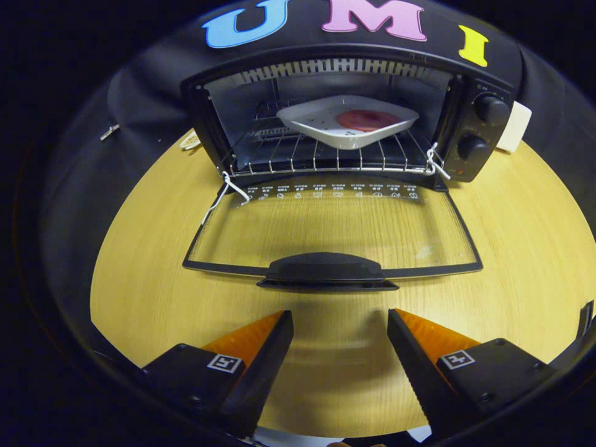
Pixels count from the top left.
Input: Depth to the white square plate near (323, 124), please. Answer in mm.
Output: About 203 mm.
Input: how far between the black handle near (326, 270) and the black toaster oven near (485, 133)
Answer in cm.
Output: Roughly 22.8 cm.
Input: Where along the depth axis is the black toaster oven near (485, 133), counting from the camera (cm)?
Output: The depth is 12.3 cm.
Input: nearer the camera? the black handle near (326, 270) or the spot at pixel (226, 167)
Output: The black handle near (326, 270) is nearer.
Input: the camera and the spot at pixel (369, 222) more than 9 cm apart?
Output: Yes.
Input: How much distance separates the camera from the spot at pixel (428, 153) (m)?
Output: The depth is 0.167 m.
